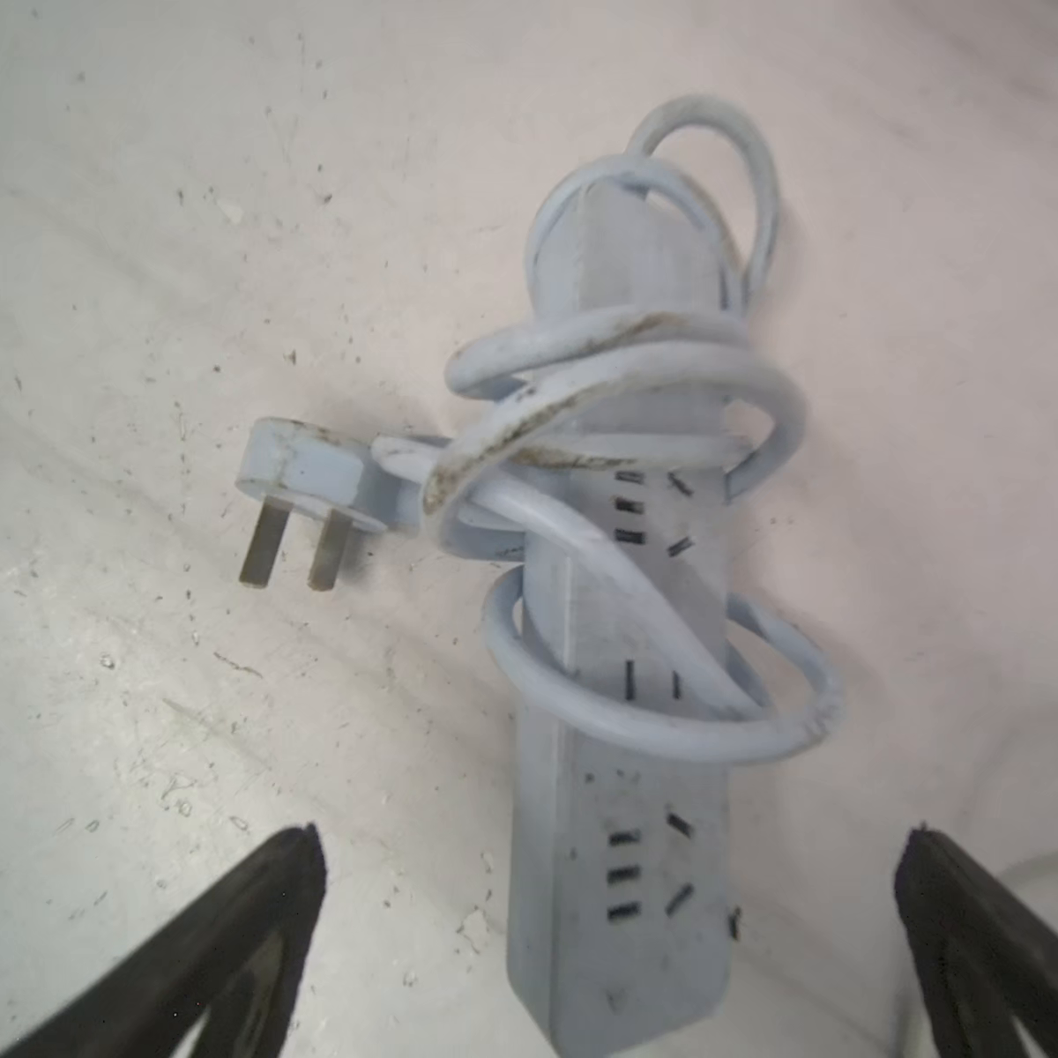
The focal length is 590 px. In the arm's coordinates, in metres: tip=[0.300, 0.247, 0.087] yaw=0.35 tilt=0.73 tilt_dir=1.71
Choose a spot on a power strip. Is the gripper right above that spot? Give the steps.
Power strip: at (577, 823)
Going straight down, the gripper lands at: (596, 837)
Offset right in the image ≈ -0.003 m
Offset up in the image ≈ 0.002 m
Image right, in the arm's axes = (cos(yaw), sin(yaw)) = (cos(0.35), sin(0.35)) = (0.939, 0.343)
Image up, in the arm's axes = (-sin(yaw), cos(yaw)) = (-0.343, 0.939)
Move = offset right × image right + offset up × image up = -0.003 × (0.939, 0.343) + 0.002 × (-0.343, 0.939) = (-0.004, 0.001) m
Goal = tip + move = (0.300, 0.247) + (-0.004, 0.001) = (0.296, 0.248) m
Distance to move = √((-0.004)² + 0.001²) = 0.004 m
Lined up (within 0.02 m)? 0.004 < 0.02, so yes
